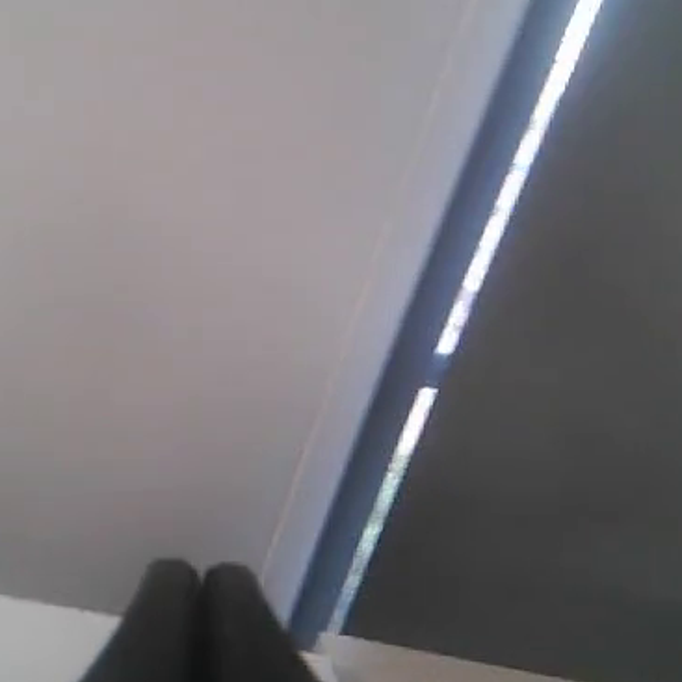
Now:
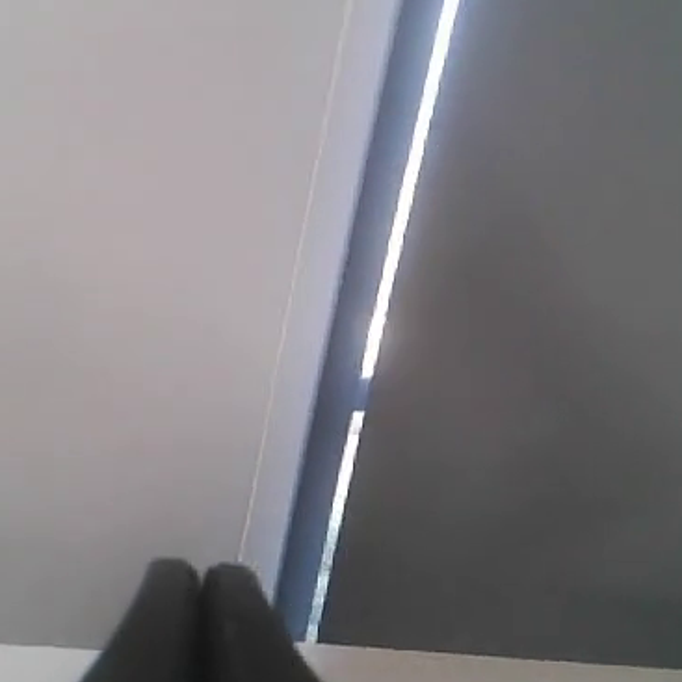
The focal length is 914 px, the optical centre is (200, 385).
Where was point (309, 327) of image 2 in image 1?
[388, 298]
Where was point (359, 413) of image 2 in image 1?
[429, 389]
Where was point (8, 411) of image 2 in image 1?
[64, 347]
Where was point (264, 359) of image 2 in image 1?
[336, 325]
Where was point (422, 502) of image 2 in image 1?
[480, 492]
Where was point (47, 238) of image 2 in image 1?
[125, 174]
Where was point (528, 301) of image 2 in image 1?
[630, 300]
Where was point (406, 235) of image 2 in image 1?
[509, 213]
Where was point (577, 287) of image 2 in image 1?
out of view
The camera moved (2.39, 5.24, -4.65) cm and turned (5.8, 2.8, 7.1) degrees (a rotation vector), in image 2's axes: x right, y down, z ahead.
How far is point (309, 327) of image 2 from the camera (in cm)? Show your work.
Match in image 1: (388, 298)
Lens distortion: small
With the camera's turn undone = (388, 298) rotated by (-5.8, -2.8, -7.1) degrees = (335, 371)
Parallax in y = 371 − 327 = 44 px
Pixels from centre = 371 − 385 = -14 px
Depth = (focal length × move down − pixels from centre × move ahead) / parallax = (914 × 5.24 − (-14) × (-4.65)) / 44 = (4789.36 − 65.1) / 44 = 4724.26 / 44 = 107.4 cm
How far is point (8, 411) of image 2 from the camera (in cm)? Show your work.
Match in image 1: (64, 347)
Lens distortion: small
With the camera's turn undone = (64, 347) rotated by (-5.8, -2.8, -7.1) degrees = (20, 460)
Parallax in y = 460 − 411 = 49 px
Pixels from centre = 460 − 385 = 75 px
Depth = (focal length × move down − pixels from centre × move ahead) / parallax = (914 × 5.24 − 75 × (-4.65)) / 49 = (4789.36 − (-348.75)) / 49 = 5138.11 / 49 = 104.9 cm
